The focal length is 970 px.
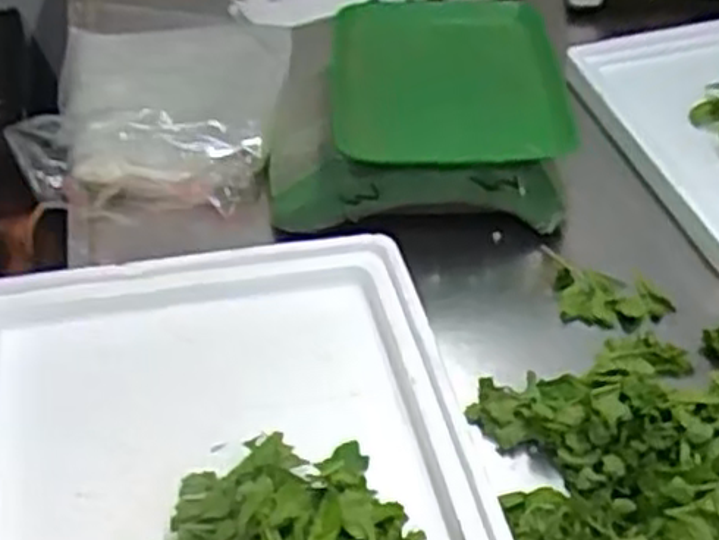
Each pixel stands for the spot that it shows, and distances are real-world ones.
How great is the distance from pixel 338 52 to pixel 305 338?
1.358 ft

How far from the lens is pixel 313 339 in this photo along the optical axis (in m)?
0.78

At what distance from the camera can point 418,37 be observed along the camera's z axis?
106.9cm

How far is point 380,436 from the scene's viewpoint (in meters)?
0.71

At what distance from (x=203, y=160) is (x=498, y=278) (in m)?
0.30

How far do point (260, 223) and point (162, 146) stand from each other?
11.6 cm

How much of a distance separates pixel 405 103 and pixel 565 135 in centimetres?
19.1

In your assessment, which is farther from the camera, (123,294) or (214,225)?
(214,225)

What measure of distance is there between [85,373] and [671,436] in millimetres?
438

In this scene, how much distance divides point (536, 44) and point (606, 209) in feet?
0.90

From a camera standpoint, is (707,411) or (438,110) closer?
(707,411)

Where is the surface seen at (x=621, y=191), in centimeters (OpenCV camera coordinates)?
(24.3, -7.2, 89.7)

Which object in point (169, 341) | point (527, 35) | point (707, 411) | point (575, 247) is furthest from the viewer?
point (527, 35)

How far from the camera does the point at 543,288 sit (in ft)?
2.93

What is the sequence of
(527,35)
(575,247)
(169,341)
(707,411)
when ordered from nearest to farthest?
(707,411) < (169,341) < (575,247) < (527,35)

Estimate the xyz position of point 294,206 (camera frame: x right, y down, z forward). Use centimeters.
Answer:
(-6.2, -6.1, 93.5)

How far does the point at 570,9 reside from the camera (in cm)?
130.9

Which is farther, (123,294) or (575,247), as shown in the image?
(575,247)

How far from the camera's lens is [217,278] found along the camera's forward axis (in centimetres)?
80.7

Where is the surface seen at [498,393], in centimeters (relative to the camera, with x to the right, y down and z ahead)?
(11.1, 9.9, 77.0)

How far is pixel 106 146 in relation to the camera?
0.93 m

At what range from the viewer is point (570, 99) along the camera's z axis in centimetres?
113.2

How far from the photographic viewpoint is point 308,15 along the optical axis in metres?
1.32
